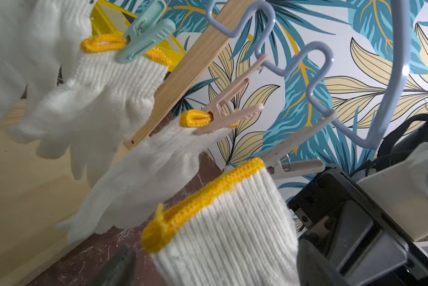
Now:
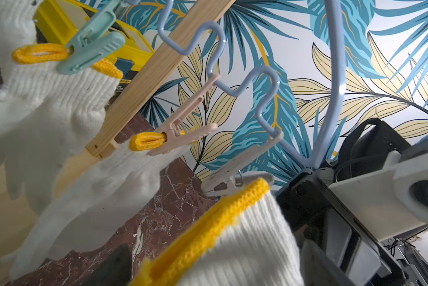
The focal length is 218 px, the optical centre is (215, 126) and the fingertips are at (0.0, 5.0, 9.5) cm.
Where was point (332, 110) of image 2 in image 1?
[389, 101]
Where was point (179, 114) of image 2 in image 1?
[224, 96]
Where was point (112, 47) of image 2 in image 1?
[164, 34]
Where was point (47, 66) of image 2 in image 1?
[108, 55]
